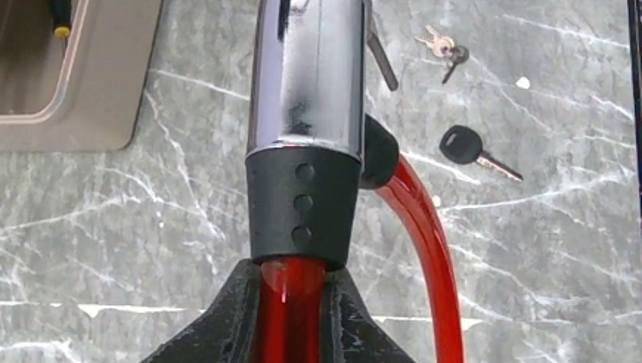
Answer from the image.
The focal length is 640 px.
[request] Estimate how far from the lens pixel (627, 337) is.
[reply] Somewhere near 391mm.
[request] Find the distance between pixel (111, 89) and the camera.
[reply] About 522mm.
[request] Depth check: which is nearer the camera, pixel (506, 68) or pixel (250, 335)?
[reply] pixel (250, 335)
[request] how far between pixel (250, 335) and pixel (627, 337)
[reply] Around 364mm, point to point.
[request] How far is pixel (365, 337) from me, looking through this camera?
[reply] Its depth is about 96mm.
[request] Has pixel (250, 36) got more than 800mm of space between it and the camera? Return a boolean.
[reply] false
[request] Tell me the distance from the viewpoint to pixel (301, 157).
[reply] Approximately 123mm.
